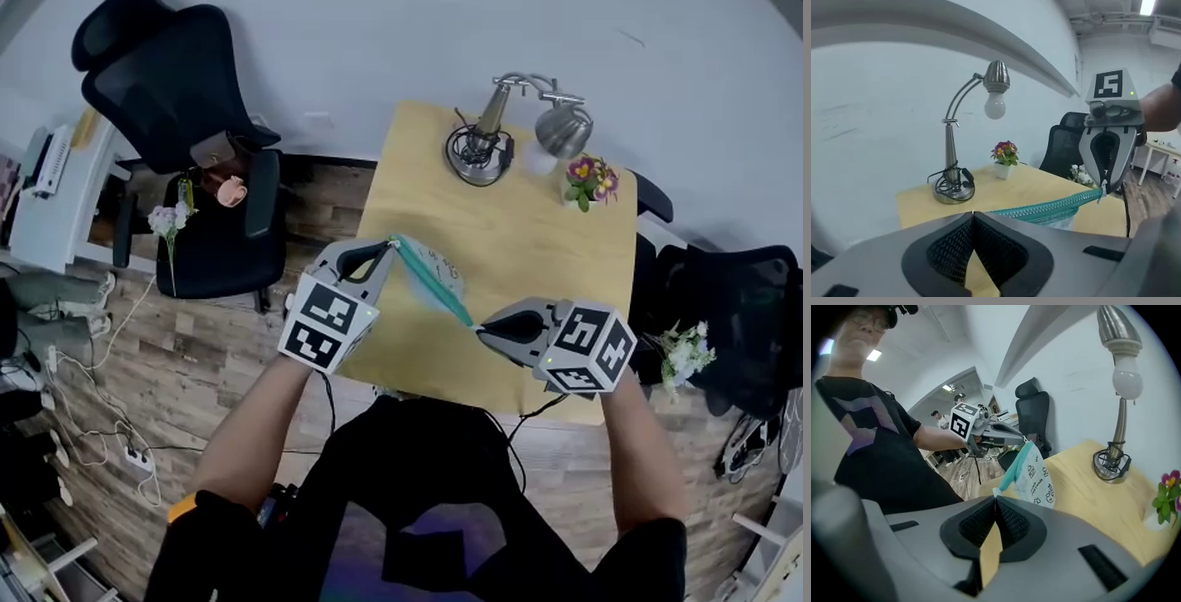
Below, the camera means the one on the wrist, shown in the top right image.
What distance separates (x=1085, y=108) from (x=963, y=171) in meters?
3.837

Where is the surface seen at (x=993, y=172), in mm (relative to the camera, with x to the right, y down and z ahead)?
(-8, 113, 582)

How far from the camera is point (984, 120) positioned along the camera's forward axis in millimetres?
811

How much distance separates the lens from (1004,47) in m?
0.802

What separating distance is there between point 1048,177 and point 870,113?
80.6cm

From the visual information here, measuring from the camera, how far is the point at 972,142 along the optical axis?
768 millimetres

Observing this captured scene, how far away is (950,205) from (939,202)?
0.041 m

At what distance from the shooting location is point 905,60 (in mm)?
382

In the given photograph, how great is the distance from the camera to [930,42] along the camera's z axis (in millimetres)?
436

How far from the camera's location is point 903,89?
1.355 ft

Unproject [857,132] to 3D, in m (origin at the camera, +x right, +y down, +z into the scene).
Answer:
(-0.529, -0.069, 0.304)

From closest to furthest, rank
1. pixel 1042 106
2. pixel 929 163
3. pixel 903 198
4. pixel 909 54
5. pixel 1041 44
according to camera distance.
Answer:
pixel 903 198, pixel 909 54, pixel 929 163, pixel 1041 44, pixel 1042 106

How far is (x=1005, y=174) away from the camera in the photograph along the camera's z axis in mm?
505

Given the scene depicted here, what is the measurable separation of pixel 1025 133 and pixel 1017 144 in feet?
0.509

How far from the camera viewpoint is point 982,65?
0.696 metres

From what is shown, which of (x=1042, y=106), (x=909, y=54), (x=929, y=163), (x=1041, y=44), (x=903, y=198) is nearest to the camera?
(x=903, y=198)

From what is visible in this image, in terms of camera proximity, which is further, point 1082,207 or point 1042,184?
point 1042,184

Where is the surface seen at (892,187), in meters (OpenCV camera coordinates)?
(-0.480, 0.187, 0.447)

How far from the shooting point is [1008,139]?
1.063 m

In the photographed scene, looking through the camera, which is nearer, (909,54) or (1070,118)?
(909,54)

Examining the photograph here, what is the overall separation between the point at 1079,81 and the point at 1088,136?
330.8cm

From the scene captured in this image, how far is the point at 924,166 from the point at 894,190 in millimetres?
189
